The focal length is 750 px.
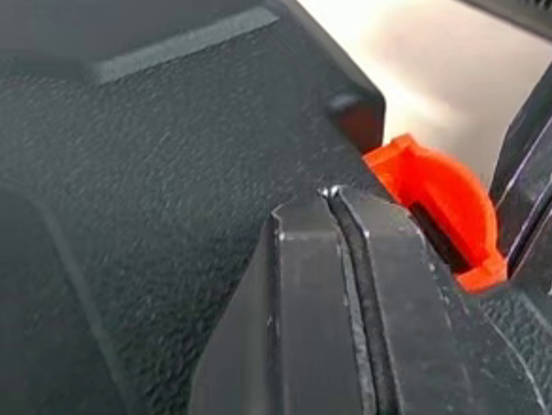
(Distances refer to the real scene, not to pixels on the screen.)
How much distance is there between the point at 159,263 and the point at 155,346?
0.042ft

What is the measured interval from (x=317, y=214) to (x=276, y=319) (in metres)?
0.022

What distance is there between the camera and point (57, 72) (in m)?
0.118

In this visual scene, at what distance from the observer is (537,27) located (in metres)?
0.166

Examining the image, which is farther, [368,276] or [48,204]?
[48,204]

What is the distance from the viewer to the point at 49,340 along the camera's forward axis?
91 millimetres

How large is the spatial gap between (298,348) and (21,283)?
0.155 ft

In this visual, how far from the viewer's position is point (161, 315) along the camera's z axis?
0.095 metres

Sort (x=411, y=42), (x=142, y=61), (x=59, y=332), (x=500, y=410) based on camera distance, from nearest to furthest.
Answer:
(x=500, y=410), (x=59, y=332), (x=142, y=61), (x=411, y=42)

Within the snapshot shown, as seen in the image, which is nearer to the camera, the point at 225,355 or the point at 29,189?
the point at 225,355

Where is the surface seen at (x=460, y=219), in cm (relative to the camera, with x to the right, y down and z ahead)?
(2.8, 0.2, 11.4)

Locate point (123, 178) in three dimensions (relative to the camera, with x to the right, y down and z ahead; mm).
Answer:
(-22, -4, 108)

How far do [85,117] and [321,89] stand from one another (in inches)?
1.49

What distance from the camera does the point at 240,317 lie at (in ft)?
0.233

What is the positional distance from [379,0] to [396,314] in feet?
0.511

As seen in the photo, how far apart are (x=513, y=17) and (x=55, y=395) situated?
0.432 ft

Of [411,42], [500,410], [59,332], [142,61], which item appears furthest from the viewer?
[411,42]

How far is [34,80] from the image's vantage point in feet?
0.387

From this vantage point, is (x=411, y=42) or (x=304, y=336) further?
(x=411, y=42)

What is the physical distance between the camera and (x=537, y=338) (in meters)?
0.100

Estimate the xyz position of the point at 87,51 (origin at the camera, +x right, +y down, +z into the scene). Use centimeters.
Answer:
(-3.0, -2.5, 11.8)

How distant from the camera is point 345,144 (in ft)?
0.379

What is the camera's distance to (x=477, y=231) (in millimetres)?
112
